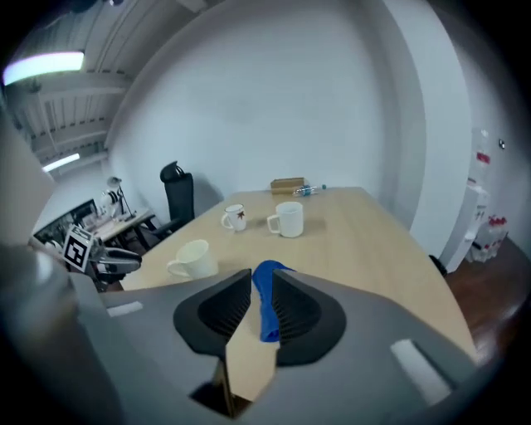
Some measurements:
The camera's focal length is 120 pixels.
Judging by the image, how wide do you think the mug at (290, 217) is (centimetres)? Best guess: 11.1 cm.
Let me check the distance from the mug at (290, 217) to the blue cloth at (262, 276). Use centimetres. Close to 18.4 cm.
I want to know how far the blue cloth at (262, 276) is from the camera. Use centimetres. Estimated at 26.8 cm.
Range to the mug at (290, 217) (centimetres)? About 36.8 cm.
